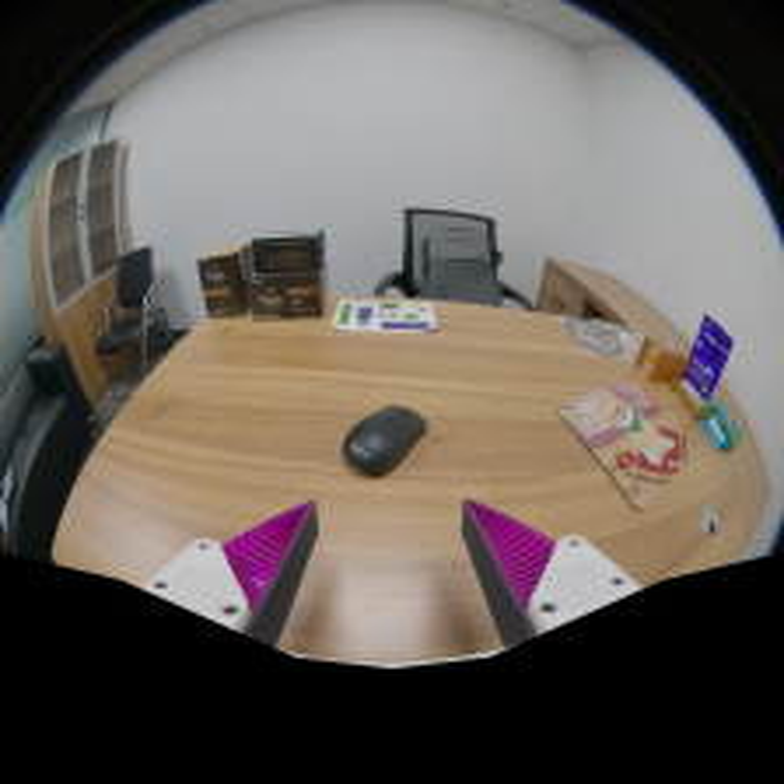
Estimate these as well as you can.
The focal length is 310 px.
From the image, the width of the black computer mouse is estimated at 2 inches.
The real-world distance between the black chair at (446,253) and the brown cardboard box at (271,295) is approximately 33 inches.
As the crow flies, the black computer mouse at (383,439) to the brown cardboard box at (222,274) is 19 inches.
